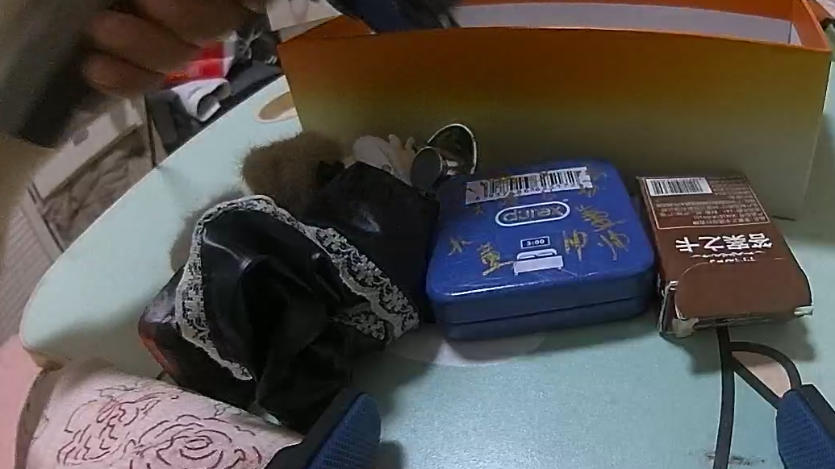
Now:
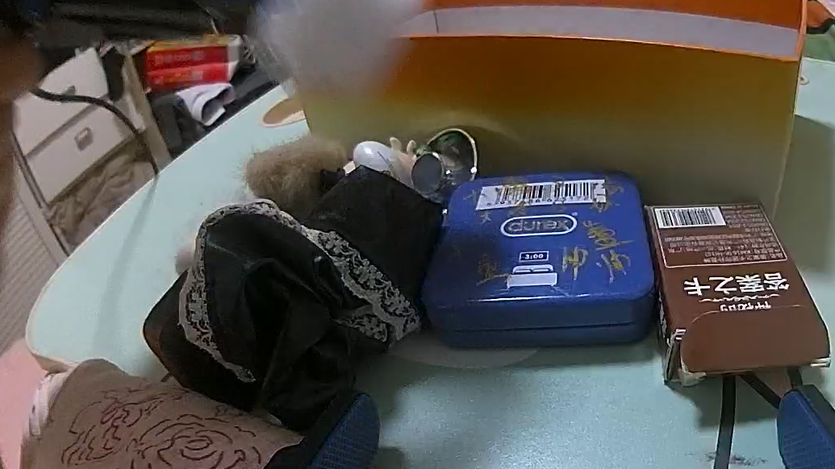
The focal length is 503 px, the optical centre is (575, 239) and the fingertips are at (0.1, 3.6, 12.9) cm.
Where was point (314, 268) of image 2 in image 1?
[311, 266]
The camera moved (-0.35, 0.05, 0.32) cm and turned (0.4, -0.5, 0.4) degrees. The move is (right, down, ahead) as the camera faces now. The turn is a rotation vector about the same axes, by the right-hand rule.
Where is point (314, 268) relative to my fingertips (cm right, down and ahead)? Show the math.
Match in image 1: (311, 266)
Lens distortion: too large to triangulate
Estimated depth ≈ 11.5 cm
Right of the camera ≈ -6.6 cm
Down from the camera ≈ 0.8 cm
Offset = (right, down, depth) - fingertips = (-6.6, 0.8, 11.5) - (0.1, 3.6, 12.9) = (-6.7, -2.8, -1.4) cm
Between the fingers? no
